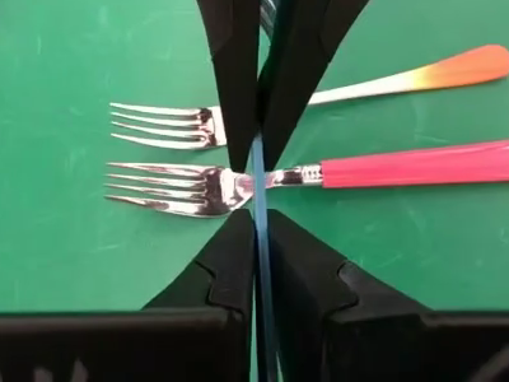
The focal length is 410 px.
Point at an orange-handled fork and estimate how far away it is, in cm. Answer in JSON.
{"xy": [191, 126], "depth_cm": 21.8}
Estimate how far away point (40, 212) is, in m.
0.208
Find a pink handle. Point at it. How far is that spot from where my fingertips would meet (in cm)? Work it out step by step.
Where the fingertips would meet: pixel (257, 229), depth ≈ 11.0 cm
Pink handle: pixel (508, 159), depth ≈ 17.5 cm
Ahead = object depth - fingertip depth = 17.5 - 11.0 = 6.5 cm
Right of the fingertips ≈ 11.4 cm
Down from the fingertips ≈ -1.8 cm
Total distance = sqrt(ahead^2 + right^2 + down^2) = sqrt(6.5^2 + 11.4^2 + (-1.8)^2) = 13.2 cm
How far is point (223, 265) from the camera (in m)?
0.073
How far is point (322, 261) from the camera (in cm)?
7.5
